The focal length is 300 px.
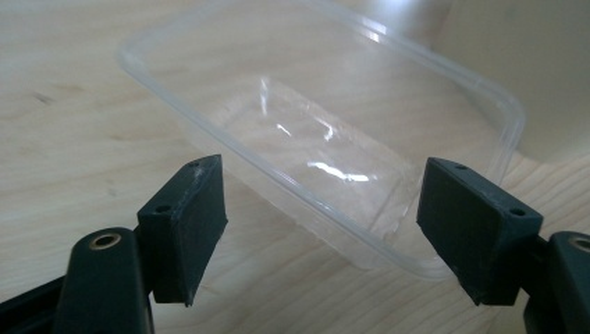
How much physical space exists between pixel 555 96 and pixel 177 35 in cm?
27.2

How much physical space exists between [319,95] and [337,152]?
5.2cm

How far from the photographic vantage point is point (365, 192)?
0.605 feet

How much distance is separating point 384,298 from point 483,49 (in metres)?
0.189

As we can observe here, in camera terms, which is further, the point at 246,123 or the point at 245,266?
the point at 246,123

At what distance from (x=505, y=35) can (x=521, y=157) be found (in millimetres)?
85

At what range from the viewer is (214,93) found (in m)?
0.216

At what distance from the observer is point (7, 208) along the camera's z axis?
0.517ft

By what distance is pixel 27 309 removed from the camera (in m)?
0.057

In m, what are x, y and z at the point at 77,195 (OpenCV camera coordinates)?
(-0.120, 0.016, 0.165)

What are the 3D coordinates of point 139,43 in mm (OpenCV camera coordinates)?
(-123, -98, 237)

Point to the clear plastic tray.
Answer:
(327, 131)

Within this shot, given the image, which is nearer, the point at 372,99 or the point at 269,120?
the point at 269,120

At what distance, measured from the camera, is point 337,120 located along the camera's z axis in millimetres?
214

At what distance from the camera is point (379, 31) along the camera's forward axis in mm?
279

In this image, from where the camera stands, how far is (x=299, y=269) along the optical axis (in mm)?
156

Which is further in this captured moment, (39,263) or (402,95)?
(402,95)

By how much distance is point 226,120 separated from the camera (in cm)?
20.4
